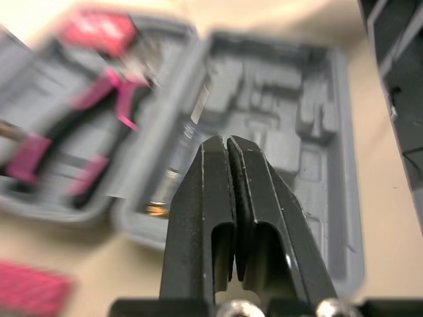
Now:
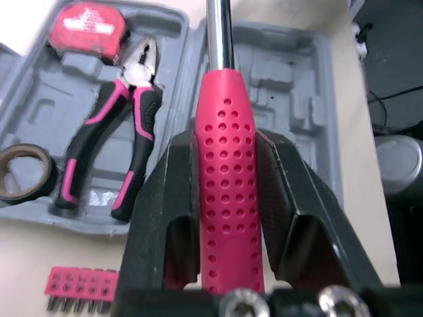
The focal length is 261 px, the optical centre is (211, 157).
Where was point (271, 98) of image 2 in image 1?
[277, 105]
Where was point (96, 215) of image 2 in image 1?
[53, 200]
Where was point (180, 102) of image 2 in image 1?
[174, 99]
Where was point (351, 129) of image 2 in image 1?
[371, 143]
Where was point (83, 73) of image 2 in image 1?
[85, 69]
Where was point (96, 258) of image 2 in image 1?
[42, 256]
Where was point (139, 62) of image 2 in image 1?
[141, 63]
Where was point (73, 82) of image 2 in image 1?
[74, 79]
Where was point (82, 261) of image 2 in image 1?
[24, 257]
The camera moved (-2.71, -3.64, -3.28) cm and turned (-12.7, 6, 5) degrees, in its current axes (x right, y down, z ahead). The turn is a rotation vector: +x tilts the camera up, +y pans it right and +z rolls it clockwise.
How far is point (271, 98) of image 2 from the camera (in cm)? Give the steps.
Match in image 1: (277, 105)
Lens distortion: small
Corrected for the turn = (277, 105) rotated by (12.7, -6, -5) degrees = (245, 38)
Disparity in y = 38 − 98 = -60 px
Pixels from centre = 38 − 157 = -119 px
Depth = (focal length × move down − pixels from centre × move ahead) ÷ disparity = (261 × (-3.64) − (-119) × (-3.28)) ÷ (-60) = (-950.04 − 390.32) ÷ (-60) = -1340.36 ÷ (-60) = 22.3 cm
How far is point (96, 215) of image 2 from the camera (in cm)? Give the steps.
Match in image 1: (53, 200)
Lens distortion: small
Corrected for the turn = (53, 200) rotated by (12.7, -6, -5) degrees = (19, 158)
Disparity in x = 19 − 96 = -77 px
Pixels from centre = 19 − 211 = -192 px
Depth = (focal length × move right − pixels from centre × move ahead) ÷ disparity = (261 × (-2.71) − (-192) × (-3.28)) ÷ (-77) = (-707.31 − 629.76) ÷ (-77) = -1337.07 ÷ (-77) = 17.4 cm
